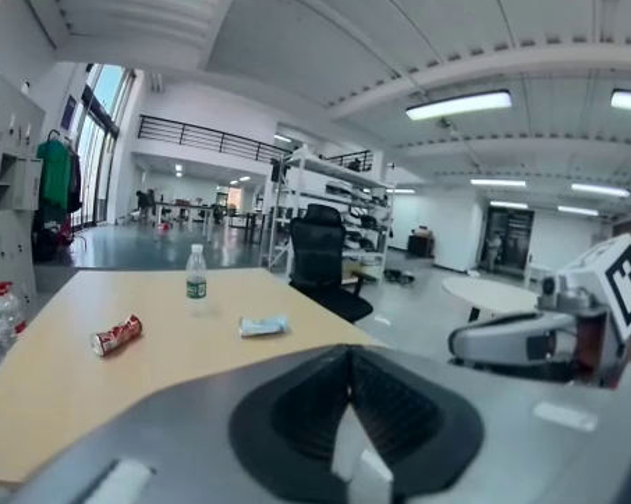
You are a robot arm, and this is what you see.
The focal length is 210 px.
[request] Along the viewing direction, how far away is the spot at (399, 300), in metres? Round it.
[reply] 3.1
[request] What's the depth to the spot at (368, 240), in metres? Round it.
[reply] 3.6
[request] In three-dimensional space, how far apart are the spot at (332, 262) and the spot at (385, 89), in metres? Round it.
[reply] 2.1
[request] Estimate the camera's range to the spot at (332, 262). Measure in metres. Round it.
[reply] 1.7
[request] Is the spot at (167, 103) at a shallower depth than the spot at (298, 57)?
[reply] No
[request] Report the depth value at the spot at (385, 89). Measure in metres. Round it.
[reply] 2.0
